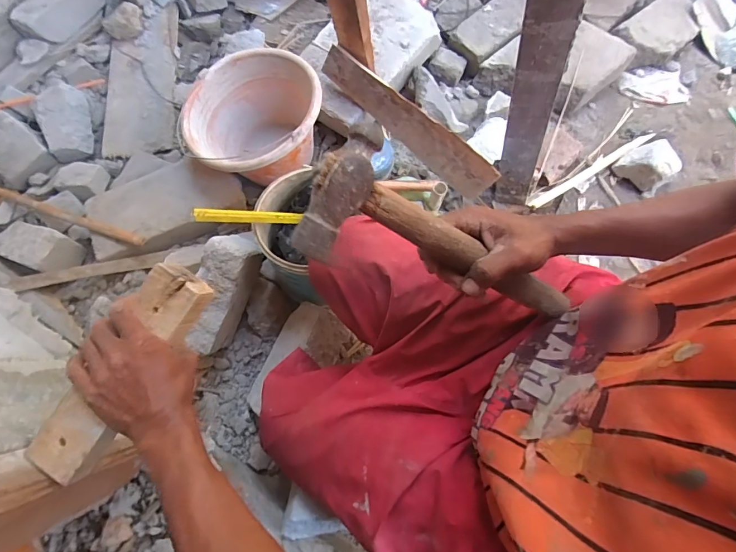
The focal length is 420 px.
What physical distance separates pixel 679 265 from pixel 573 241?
0.097m

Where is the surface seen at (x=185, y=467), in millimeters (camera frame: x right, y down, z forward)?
(-149, 154, 348)

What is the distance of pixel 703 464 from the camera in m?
0.188

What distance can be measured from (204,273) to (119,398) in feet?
1.065

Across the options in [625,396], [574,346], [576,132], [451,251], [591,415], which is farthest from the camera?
[576,132]

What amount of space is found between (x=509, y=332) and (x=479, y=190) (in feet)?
1.281

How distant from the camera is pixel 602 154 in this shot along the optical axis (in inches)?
34.70

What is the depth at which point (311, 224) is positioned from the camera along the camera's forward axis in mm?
272

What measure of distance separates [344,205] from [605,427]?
0.217 m

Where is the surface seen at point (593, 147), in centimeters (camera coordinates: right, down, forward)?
(48.5, -28.1, 89.3)

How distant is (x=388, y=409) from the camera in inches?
20.66

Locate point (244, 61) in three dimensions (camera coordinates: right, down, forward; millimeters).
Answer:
(-234, -406, 750)

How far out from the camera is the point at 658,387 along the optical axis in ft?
0.780

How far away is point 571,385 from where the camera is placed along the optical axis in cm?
35.7

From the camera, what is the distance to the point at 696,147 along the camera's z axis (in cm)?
88.3

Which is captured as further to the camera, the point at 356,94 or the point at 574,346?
the point at 356,94

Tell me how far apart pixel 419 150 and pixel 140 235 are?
1.790ft

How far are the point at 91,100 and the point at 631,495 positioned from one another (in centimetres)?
112.3

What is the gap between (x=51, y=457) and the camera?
400mm

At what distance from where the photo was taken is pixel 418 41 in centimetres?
83.5

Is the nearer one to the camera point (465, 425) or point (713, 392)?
point (713, 392)

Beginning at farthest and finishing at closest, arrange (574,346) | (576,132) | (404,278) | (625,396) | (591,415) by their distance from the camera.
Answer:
(576,132) → (404,278) → (574,346) → (591,415) → (625,396)
